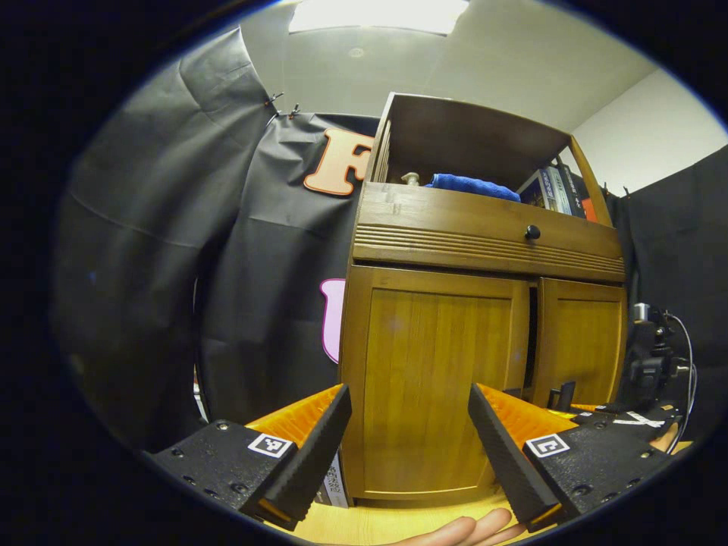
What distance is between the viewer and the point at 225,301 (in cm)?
55.4

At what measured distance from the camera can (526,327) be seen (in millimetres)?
298

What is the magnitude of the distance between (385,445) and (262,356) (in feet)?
1.424

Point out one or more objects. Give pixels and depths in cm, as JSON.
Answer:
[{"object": "wooden shoe cabinet", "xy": [487, 250], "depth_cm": 32.7}, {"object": "blue cloth", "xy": [472, 184], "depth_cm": 38.6}, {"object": "black knob", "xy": [531, 232], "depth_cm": 31.0}]

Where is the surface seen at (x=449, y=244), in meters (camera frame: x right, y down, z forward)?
(0.123, -0.048, 0.334)

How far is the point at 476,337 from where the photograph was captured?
303mm

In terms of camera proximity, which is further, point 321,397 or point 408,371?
point 408,371

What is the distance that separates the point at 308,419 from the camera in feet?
0.333

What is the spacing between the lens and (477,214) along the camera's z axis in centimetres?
34.9

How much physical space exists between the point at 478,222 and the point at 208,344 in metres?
0.678

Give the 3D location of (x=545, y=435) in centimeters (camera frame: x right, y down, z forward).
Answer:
(7.0, 7.8, 5.6)

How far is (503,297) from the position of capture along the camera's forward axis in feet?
1.019

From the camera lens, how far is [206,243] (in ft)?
1.622

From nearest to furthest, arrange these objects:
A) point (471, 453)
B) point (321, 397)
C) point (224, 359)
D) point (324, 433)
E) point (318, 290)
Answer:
1. point (324, 433)
2. point (321, 397)
3. point (471, 453)
4. point (224, 359)
5. point (318, 290)

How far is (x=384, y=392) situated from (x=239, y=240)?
0.554m

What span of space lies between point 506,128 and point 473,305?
643 millimetres

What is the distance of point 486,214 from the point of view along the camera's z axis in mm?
348

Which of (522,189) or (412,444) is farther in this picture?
(522,189)
